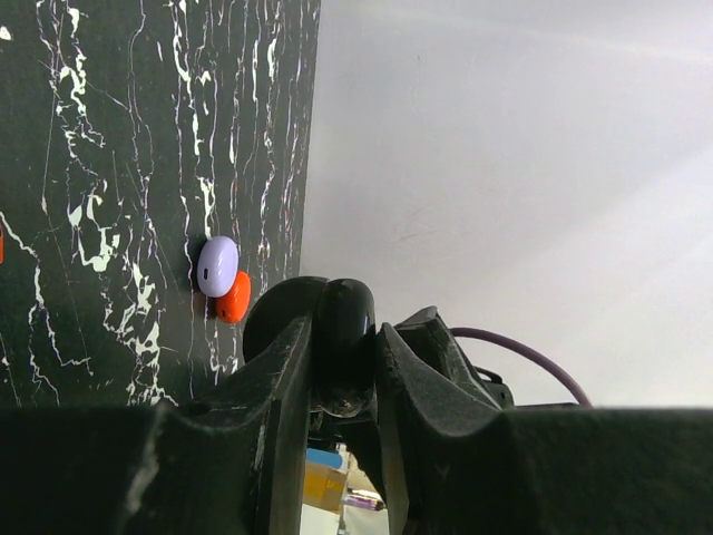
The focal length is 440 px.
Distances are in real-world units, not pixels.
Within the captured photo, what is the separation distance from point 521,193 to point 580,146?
0.368 ft

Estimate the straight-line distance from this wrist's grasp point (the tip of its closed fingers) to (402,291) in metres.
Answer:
0.689

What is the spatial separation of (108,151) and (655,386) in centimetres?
99.4

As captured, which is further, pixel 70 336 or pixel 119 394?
pixel 119 394

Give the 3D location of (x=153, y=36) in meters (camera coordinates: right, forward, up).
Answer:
(-0.105, 0.231, 0.125)

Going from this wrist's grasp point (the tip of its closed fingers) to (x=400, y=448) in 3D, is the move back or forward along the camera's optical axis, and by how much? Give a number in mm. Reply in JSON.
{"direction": "back", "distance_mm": 74}

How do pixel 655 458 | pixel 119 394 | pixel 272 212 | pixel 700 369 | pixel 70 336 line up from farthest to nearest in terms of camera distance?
1. pixel 700 369
2. pixel 272 212
3. pixel 119 394
4. pixel 70 336
5. pixel 655 458

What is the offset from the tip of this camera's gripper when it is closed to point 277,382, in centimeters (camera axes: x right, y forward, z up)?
(-1.2, -6.2, -0.3)

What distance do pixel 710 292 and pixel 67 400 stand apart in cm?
94.2

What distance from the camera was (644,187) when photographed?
0.698 meters

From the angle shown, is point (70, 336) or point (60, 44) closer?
point (60, 44)

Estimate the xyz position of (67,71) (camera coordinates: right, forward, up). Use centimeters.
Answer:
(-11.4, 17.5, 8.1)

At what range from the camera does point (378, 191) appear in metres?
0.758

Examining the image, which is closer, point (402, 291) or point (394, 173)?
point (394, 173)

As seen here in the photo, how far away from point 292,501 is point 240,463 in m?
0.054

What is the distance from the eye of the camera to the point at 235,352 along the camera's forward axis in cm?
48.0

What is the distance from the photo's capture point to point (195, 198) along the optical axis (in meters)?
0.315

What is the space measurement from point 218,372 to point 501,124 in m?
0.564

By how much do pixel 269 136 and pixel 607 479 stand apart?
0.483 metres

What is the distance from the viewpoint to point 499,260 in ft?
2.560

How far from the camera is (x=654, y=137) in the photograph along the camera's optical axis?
668 mm

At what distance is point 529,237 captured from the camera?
0.758 metres

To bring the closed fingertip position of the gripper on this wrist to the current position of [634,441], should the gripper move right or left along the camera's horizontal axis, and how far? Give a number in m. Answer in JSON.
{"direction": "right", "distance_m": 0.023}

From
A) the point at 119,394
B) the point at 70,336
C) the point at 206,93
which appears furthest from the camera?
the point at 206,93

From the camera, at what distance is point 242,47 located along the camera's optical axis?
1.169ft

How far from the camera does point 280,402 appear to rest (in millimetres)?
78

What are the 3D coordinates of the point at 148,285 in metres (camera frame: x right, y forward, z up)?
(-0.123, 0.268, -0.009)
